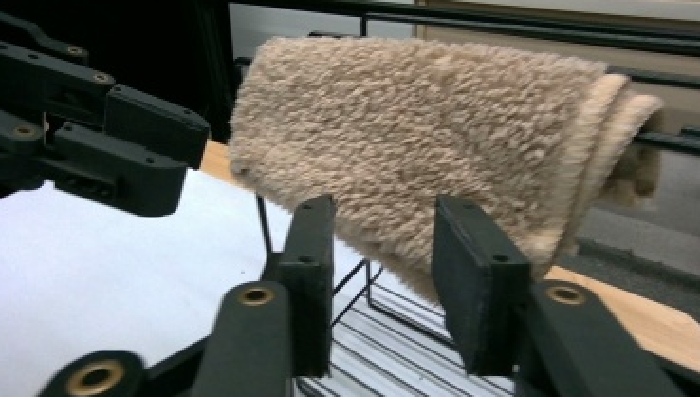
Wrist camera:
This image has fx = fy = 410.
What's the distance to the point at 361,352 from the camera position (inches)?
approx. 14.1 inches
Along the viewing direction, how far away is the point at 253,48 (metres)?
approx. 1.823 metres
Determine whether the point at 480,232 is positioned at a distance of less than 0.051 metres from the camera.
no
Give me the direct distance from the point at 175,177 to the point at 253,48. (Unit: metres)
approx. 1.833 metres
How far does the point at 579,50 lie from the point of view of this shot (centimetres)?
approx. 115.4 centimetres
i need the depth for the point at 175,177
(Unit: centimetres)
approx. 15.1 centimetres
